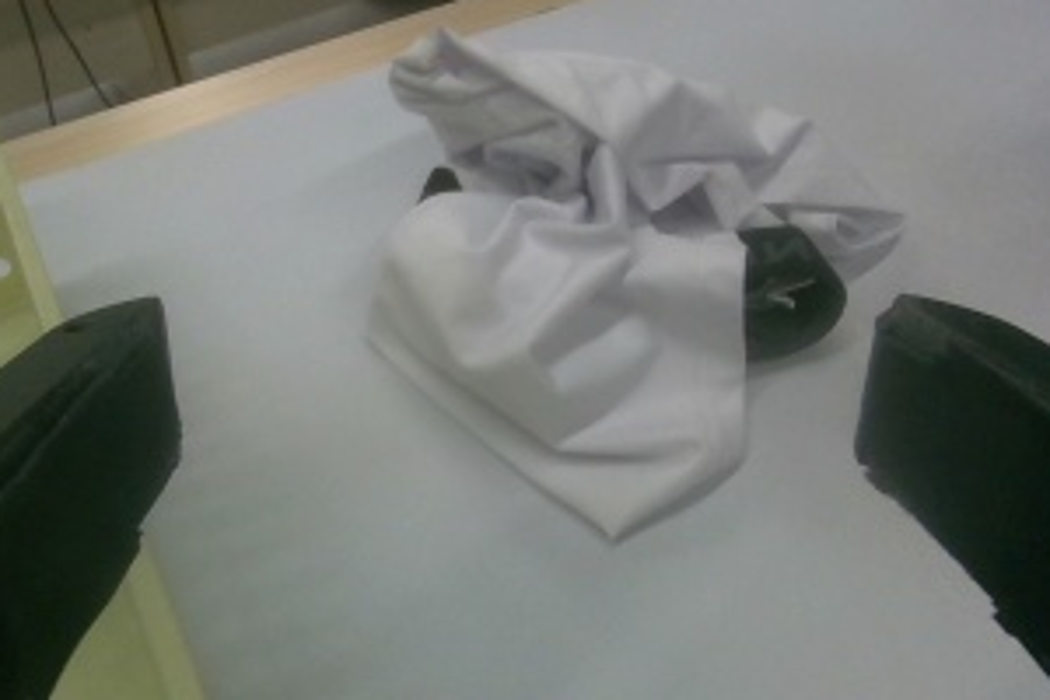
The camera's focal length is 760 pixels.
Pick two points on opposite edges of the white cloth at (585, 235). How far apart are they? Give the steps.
Physical span ≈ 15.7 cm
Endpoints: (458, 418), (693, 82)
Span in pixels = sqrt((693 - 458)^2 + (418 - 82)^2) = 410 px
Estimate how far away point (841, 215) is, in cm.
30.6
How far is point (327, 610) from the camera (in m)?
0.218
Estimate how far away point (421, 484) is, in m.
0.248
